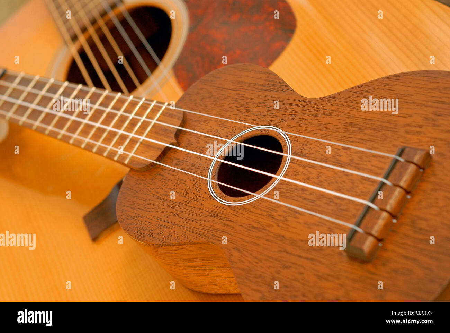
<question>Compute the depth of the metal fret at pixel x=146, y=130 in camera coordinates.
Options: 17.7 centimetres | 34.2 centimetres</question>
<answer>34.2 centimetres</answer>
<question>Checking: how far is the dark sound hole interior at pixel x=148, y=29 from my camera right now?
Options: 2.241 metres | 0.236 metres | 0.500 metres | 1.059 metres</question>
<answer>0.500 metres</answer>
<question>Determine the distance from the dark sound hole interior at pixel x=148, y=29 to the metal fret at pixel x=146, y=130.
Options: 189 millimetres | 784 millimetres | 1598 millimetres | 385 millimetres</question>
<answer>189 millimetres</answer>
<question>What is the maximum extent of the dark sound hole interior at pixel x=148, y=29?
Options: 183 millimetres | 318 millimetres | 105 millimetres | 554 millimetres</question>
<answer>105 millimetres</answer>
